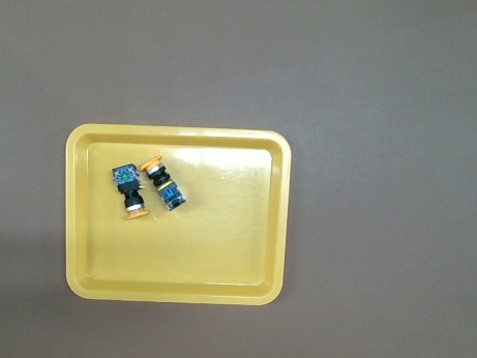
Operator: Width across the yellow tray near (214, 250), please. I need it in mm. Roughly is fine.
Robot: 330
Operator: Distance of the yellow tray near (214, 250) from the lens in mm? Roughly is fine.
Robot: 636
